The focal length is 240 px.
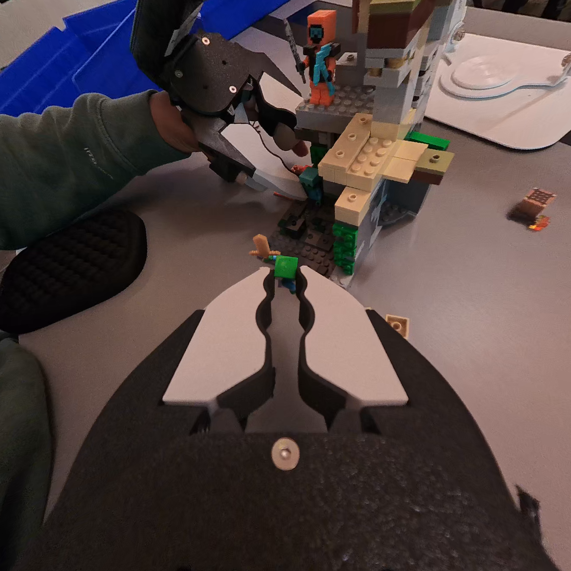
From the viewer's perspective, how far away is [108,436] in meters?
0.056

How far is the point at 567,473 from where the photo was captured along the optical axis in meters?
0.134

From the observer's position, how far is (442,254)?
8.07 inches

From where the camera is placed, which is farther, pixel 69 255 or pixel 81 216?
pixel 81 216

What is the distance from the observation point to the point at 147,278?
26.6 cm

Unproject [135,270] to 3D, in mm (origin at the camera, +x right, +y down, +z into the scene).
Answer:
(-167, -17, 266)

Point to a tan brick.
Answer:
(398, 324)

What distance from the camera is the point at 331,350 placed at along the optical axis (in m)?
0.078

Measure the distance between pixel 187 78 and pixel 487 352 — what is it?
308 mm

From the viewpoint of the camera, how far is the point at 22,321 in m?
0.257

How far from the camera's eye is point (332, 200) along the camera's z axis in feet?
0.803

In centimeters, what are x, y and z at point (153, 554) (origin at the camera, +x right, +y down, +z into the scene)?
(-2.1, 4.2, 3.8)

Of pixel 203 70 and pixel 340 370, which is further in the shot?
pixel 203 70

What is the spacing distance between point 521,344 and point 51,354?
1.359 feet

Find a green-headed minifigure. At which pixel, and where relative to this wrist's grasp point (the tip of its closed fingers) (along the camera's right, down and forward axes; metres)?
[285, 266], offset (0.000, -0.002, -0.016)

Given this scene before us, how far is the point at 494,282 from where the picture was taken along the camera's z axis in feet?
0.610

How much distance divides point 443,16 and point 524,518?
26.7 centimetres

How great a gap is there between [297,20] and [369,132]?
0.548m

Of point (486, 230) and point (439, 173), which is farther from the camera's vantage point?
point (486, 230)
